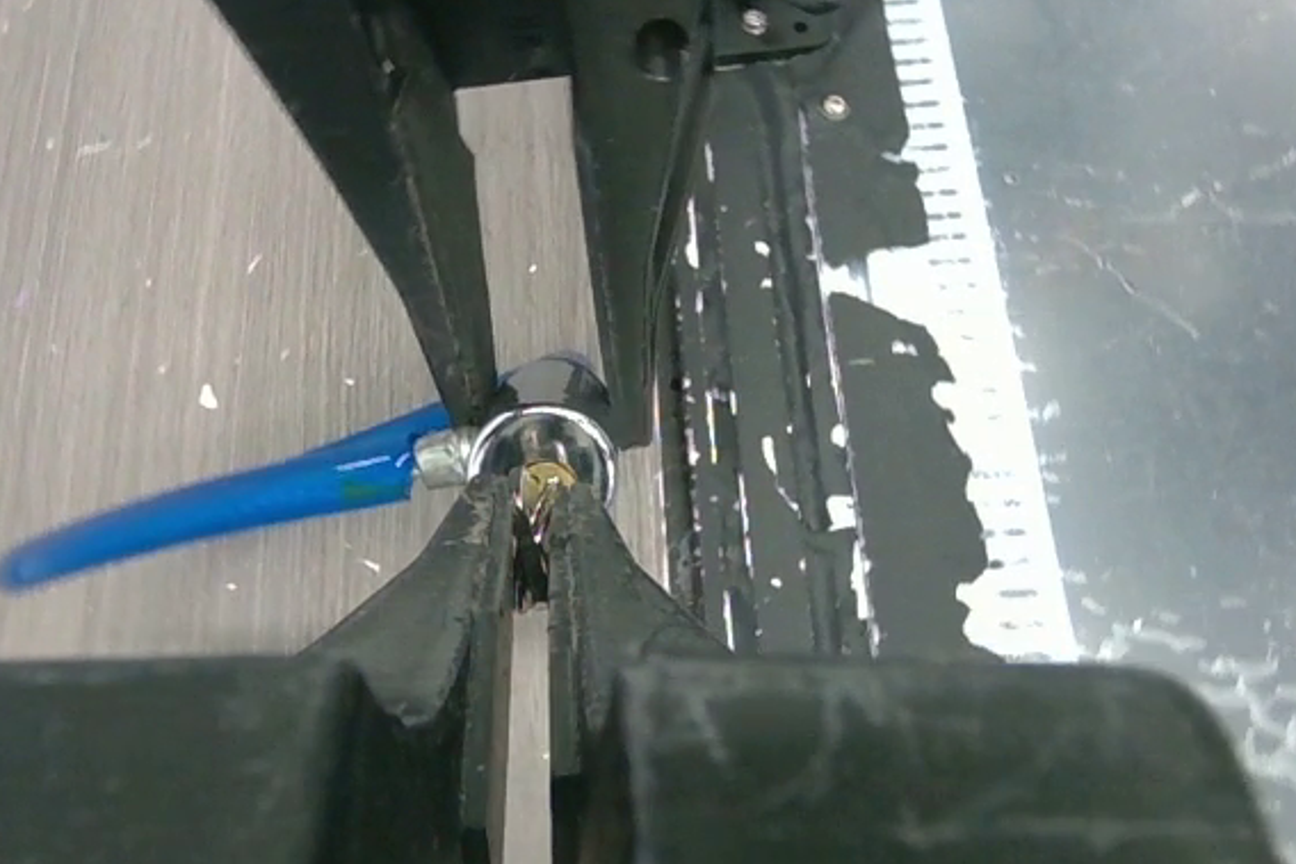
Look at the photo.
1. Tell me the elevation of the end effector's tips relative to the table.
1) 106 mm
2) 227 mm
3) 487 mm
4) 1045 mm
2) 227 mm
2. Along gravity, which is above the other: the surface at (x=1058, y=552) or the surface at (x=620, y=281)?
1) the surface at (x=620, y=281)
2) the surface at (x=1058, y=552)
1) the surface at (x=620, y=281)
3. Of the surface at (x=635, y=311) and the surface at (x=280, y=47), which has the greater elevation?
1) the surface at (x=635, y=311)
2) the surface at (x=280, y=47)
2) the surface at (x=280, y=47)
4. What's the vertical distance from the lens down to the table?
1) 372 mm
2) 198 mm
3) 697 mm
1) 372 mm
